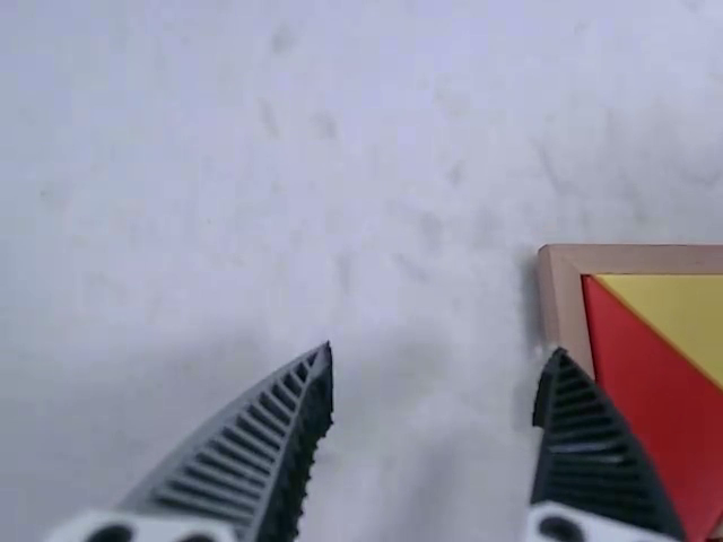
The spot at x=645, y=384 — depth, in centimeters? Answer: Approximately 13 centimeters.
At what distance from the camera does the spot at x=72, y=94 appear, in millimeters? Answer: Depth: 149 millimeters.
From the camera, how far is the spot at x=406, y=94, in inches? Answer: About 6 inches.
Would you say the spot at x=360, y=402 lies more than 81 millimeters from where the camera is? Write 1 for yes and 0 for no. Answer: 1
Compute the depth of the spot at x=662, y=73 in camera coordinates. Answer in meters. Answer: The depth is 0.17 meters.
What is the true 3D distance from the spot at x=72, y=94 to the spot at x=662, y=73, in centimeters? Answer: approx 18 centimeters
